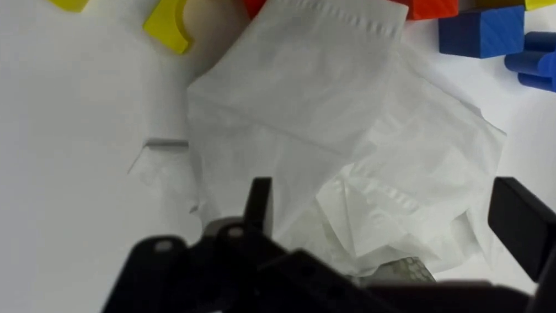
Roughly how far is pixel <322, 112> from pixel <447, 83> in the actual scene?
Around 13 cm.
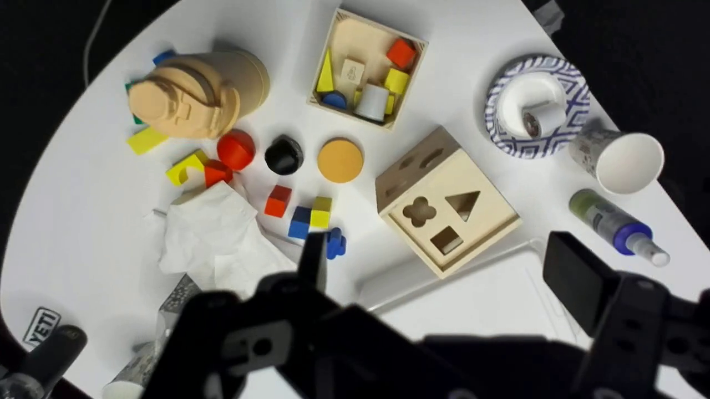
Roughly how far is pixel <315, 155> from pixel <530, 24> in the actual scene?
Around 38 cm.
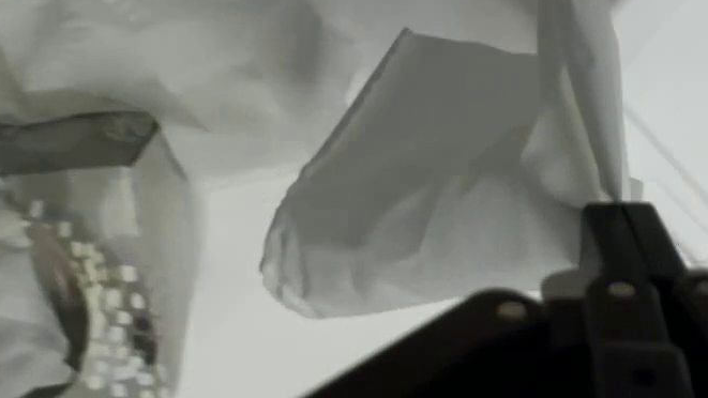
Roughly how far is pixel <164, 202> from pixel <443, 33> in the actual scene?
Around 17 cm.
